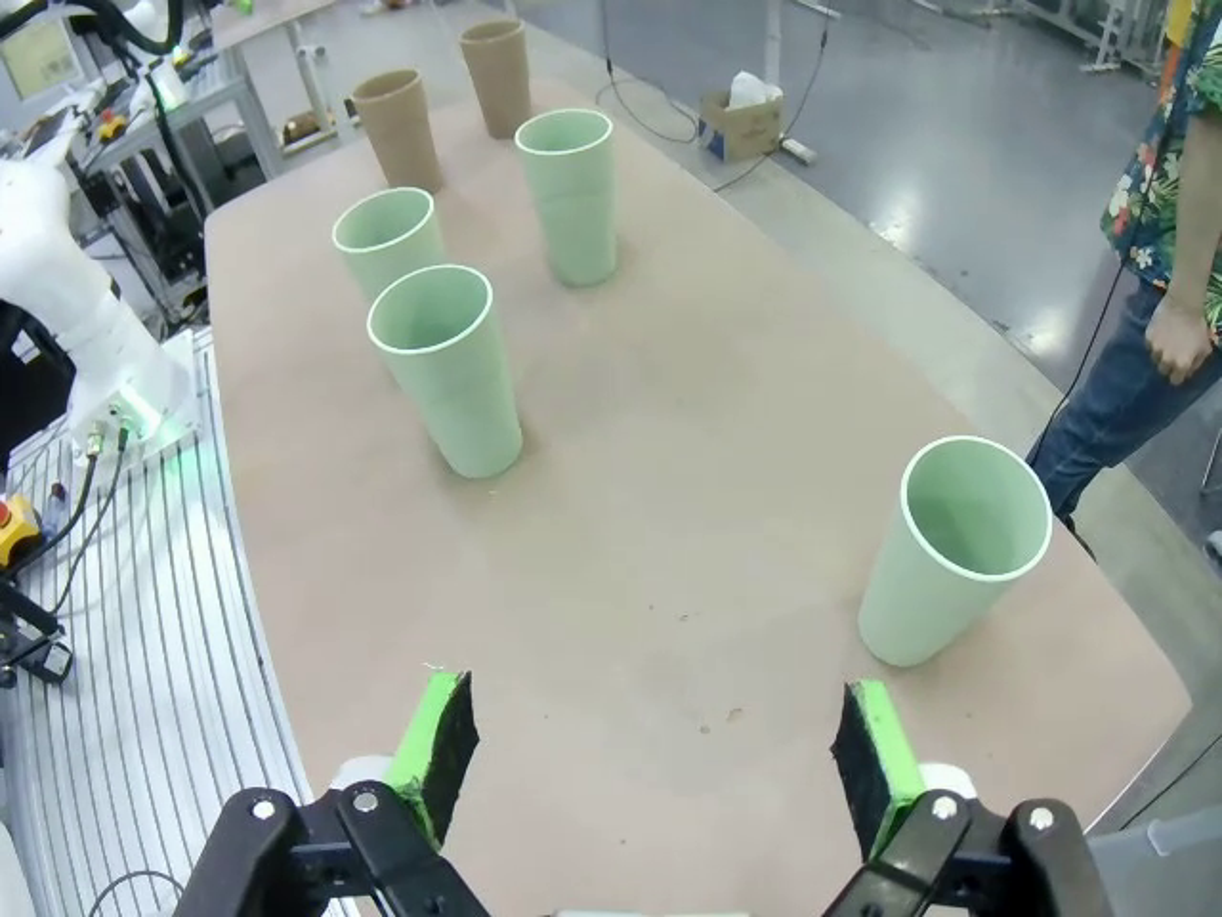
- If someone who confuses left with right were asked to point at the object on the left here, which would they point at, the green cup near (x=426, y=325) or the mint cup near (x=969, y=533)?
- The mint cup
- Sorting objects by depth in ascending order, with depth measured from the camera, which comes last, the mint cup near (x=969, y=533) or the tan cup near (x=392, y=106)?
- The tan cup
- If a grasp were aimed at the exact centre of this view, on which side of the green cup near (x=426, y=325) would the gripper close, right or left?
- Right
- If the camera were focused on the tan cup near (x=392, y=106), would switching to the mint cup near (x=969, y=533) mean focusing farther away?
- No
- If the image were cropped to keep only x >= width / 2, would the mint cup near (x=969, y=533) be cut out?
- No
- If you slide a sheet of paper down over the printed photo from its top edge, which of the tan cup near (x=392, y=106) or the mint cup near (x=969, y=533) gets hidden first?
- The tan cup
